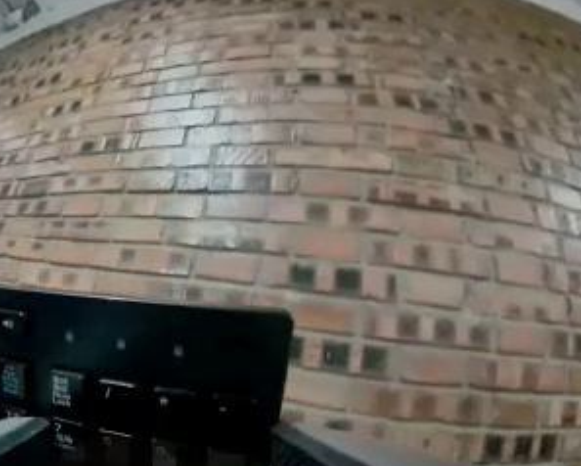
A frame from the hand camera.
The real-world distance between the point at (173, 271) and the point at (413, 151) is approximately 54 centimeters.
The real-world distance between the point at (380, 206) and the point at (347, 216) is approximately 7 centimeters.
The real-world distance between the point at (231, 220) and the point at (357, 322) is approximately 28 centimeters.
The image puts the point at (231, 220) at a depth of 57 centimeters.
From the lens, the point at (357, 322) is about 50 centimeters away.
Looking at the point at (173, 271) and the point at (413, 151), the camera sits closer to the point at (173, 271).
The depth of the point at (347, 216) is 58 centimeters.
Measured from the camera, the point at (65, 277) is 50 centimeters away.
